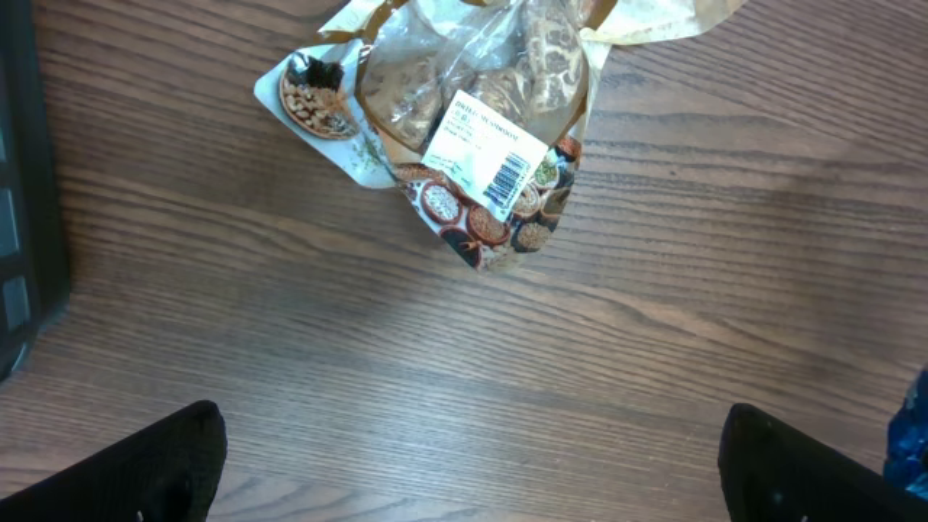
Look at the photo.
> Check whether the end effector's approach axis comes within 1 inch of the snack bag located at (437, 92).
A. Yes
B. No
B.
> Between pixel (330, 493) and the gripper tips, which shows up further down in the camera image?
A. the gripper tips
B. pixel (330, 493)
B.
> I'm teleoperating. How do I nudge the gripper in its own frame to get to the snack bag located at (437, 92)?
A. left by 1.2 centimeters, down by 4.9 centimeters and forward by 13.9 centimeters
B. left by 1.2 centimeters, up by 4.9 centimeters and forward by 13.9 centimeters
B.
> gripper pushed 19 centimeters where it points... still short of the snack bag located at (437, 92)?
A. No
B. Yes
A.
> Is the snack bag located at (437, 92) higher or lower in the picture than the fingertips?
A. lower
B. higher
B.
